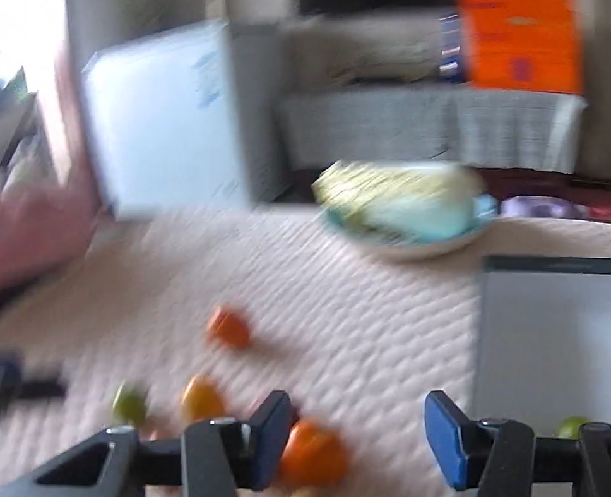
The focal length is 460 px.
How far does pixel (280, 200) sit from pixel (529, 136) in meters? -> 1.17m.
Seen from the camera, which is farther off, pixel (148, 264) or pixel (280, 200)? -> Pixel (280, 200).
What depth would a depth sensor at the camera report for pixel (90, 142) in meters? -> 2.33m.
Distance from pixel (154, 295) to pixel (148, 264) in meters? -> 0.10m.
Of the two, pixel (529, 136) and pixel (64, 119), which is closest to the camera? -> Pixel (529, 136).
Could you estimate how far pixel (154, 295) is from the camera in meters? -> 0.51m.
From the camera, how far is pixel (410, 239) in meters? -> 0.53m.
